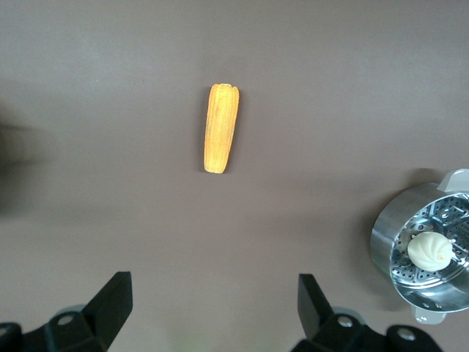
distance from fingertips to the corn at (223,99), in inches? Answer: about 14.1 in
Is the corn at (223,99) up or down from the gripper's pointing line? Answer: up
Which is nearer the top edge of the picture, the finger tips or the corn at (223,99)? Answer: the corn at (223,99)
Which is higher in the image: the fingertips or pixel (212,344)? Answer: the fingertips
